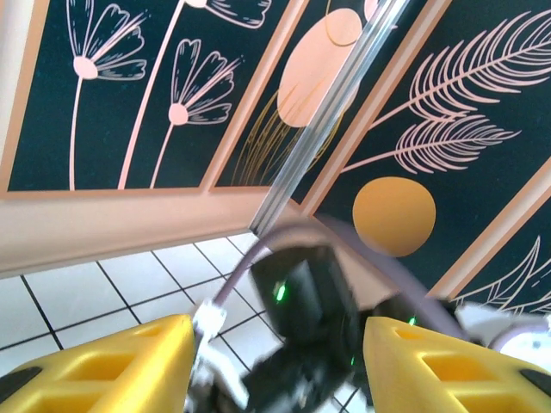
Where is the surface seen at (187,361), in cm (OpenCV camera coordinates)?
(-2.3, 4.0, 8.8)

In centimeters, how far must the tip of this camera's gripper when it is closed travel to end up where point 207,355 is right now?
16.3

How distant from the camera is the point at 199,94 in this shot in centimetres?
51.0

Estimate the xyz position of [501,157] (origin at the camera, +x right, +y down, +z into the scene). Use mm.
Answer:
(424, -94, 628)

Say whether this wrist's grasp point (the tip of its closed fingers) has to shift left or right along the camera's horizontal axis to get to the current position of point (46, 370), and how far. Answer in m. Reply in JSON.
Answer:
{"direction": "left", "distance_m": 0.044}

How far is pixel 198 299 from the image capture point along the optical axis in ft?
1.85

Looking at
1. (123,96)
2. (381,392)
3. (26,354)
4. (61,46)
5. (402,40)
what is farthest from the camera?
(402,40)

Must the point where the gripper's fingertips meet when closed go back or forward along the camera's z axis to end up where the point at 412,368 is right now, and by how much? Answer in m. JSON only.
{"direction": "back", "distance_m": 0.029}

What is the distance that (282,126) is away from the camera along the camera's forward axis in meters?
0.73

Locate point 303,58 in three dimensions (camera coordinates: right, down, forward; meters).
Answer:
(0.055, -0.280, 0.631)

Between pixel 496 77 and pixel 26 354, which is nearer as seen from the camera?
pixel 26 354

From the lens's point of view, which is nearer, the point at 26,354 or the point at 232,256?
the point at 26,354

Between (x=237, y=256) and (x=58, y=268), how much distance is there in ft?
1.11

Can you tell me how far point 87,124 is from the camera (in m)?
0.41

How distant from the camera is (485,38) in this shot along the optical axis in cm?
62.7

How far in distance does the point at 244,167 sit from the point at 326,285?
19.56 inches

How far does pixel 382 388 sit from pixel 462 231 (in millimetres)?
688

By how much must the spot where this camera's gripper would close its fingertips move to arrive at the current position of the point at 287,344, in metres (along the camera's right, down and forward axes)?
(0.009, 0.076, 0.182)

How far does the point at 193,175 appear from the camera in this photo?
2.023 feet

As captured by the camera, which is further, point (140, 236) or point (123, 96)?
point (140, 236)

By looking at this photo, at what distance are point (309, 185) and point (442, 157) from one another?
0.31 metres

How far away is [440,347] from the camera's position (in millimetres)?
72

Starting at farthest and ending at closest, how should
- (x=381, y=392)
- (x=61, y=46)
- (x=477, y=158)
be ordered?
1. (x=477, y=158)
2. (x=61, y=46)
3. (x=381, y=392)

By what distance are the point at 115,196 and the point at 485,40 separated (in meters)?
0.71

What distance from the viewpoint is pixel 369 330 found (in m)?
0.09

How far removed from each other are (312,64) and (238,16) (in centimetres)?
22.7

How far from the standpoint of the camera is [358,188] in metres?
0.78
